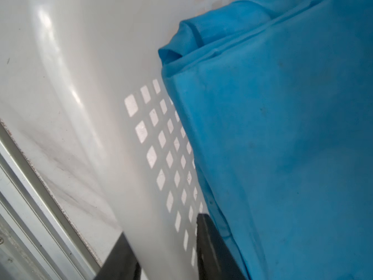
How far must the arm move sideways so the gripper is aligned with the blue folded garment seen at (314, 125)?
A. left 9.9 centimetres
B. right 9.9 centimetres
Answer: B.
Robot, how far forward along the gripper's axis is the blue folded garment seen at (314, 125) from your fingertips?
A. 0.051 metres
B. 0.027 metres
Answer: A.
